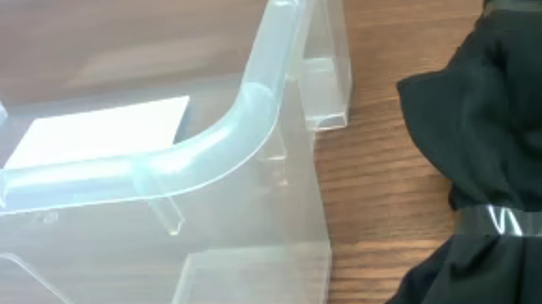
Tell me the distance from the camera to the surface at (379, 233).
Approximately 30.2 cm.
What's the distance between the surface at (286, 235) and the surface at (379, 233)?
Approximately 10.7 cm.
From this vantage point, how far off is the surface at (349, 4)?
Approximately 50.3 cm.
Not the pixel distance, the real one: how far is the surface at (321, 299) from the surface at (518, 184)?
Approximately 9.9 cm.
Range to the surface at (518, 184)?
Approximately 25.1 cm.
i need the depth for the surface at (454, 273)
Approximately 23.8 cm.
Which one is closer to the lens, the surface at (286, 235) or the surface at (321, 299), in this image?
The surface at (286, 235).
